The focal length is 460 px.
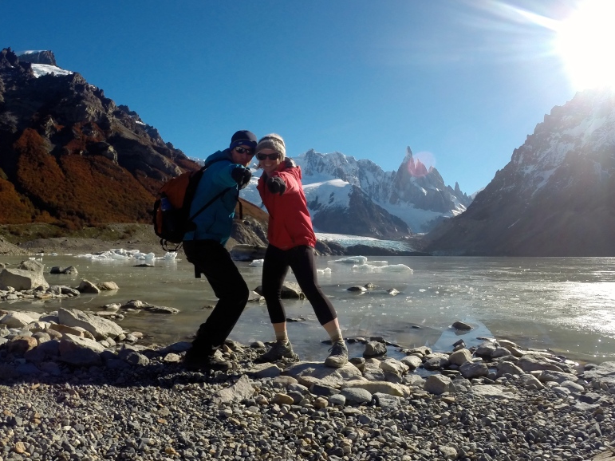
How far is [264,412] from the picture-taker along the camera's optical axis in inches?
133

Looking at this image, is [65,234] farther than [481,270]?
Yes

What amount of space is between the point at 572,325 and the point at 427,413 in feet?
22.7

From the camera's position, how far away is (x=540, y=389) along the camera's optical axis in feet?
14.2

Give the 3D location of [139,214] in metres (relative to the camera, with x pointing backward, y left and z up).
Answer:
(-72.15, 25.99, 2.41)

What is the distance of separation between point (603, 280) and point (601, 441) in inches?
921

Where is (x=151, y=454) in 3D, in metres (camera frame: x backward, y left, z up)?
(-2.61, 0.88, -1.25)

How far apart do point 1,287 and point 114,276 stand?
8774 millimetres

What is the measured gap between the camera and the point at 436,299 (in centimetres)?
1393

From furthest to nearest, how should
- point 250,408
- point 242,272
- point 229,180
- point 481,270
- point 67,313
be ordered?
point 481,270 > point 242,272 > point 67,313 > point 229,180 > point 250,408

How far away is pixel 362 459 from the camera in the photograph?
2681 millimetres

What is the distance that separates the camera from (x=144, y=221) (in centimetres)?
7090

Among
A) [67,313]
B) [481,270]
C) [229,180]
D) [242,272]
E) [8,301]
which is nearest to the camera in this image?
[229,180]

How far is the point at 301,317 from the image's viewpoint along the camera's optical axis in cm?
944

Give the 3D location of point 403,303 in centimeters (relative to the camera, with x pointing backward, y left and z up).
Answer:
(-1272, -262, -200)

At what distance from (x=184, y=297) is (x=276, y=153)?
32.5 ft

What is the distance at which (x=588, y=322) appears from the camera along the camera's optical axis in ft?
30.5

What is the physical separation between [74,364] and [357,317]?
6.49m

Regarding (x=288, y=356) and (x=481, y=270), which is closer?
(x=288, y=356)

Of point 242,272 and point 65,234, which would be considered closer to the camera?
point 242,272

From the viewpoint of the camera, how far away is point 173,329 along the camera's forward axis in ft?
26.3

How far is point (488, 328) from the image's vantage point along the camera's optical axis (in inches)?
345

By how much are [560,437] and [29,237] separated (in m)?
61.2
